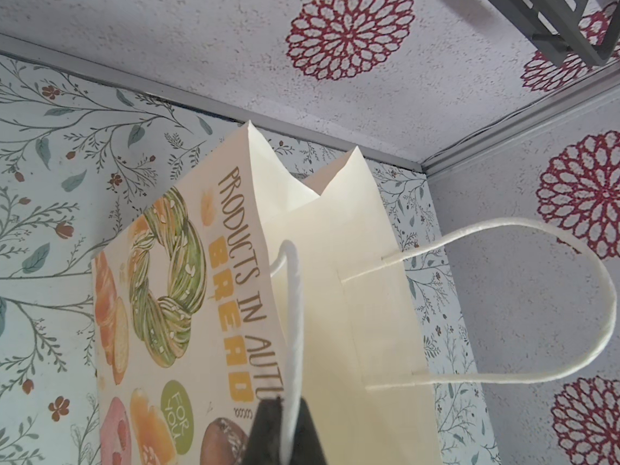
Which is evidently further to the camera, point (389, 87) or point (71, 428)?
point (389, 87)

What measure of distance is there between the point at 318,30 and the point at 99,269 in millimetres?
374

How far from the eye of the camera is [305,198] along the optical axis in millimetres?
223

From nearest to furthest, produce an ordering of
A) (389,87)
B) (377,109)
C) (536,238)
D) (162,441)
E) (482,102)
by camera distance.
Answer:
(162,441), (389,87), (377,109), (482,102), (536,238)

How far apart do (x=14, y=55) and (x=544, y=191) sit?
2.856 feet

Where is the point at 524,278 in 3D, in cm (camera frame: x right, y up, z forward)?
(42.5, -8.4, 76.7)

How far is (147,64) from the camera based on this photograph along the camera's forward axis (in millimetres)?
451

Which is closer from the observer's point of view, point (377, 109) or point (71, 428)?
point (71, 428)

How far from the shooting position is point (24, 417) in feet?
0.953

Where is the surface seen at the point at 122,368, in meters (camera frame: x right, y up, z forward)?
(-0.151, -0.101, 0.287)

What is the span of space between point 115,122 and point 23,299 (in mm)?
203

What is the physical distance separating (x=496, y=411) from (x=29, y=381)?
821 millimetres

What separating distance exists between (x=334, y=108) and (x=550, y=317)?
55.1 cm

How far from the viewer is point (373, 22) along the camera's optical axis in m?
0.470

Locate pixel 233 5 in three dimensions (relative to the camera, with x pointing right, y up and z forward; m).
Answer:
(-0.089, 0.247, 0.402)

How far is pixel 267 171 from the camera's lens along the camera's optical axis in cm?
18.6

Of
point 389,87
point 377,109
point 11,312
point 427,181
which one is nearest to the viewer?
point 11,312

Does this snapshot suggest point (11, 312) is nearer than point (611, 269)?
Yes

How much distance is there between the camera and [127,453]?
0.279 metres

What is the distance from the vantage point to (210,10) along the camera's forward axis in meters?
0.401

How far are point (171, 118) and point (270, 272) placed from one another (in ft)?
1.220

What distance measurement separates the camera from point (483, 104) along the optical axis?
2.329 ft

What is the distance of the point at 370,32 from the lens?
485 mm
